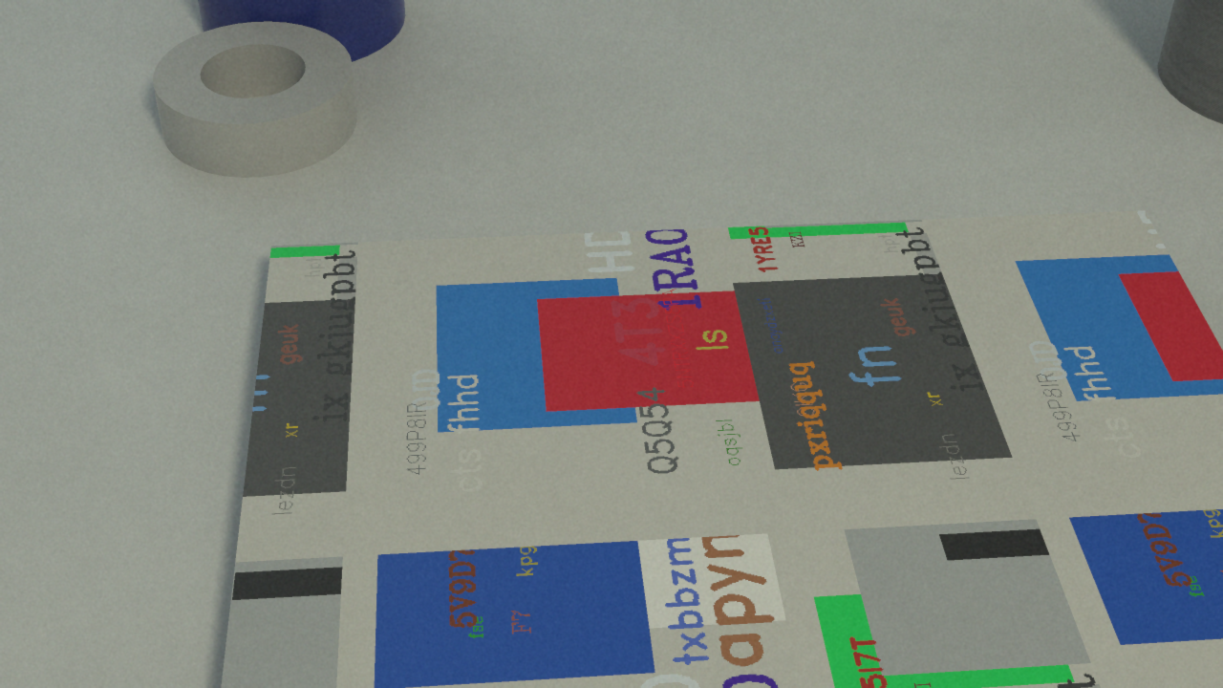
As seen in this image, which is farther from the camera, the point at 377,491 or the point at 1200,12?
the point at 1200,12

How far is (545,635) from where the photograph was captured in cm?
35.4

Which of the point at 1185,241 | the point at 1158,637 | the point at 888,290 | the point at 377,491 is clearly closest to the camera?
the point at 1158,637

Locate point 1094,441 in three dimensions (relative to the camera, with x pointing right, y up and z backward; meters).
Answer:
(0.115, -0.023, -0.402)

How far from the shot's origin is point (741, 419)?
40.6 cm

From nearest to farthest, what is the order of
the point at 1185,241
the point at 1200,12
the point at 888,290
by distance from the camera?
the point at 888,290
the point at 1185,241
the point at 1200,12

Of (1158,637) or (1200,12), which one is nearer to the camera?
(1158,637)

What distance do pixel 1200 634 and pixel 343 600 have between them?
0.182 metres

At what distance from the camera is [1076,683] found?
346 millimetres

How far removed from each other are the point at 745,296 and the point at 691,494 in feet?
0.246

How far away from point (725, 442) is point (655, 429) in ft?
0.056

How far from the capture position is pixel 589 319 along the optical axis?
43.4 centimetres

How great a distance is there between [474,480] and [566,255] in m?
0.088

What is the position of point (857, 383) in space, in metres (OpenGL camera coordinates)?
(0.061, -0.010, -0.417)

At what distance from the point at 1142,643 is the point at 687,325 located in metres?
0.139

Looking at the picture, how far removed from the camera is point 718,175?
1.682 feet

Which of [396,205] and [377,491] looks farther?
[396,205]

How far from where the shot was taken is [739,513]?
382 millimetres

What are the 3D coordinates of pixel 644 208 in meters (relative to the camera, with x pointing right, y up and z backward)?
(0.010, 0.040, -0.499)

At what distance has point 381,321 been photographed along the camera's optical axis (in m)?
0.433

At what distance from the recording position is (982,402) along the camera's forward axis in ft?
1.351

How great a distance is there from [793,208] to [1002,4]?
151mm

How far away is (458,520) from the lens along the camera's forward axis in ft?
1.245
